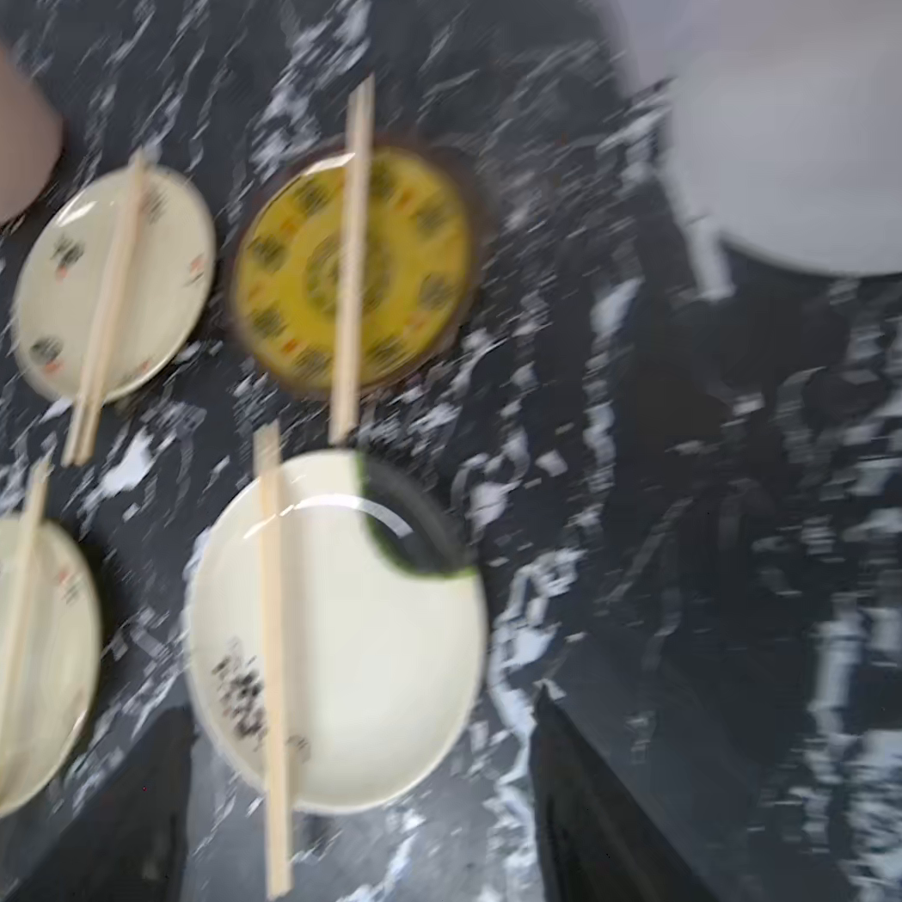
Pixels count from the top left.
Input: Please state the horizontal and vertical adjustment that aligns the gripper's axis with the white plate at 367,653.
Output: left 0.1 centimeters, down 13.1 centimeters
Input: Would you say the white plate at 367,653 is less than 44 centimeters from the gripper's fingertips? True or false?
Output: true
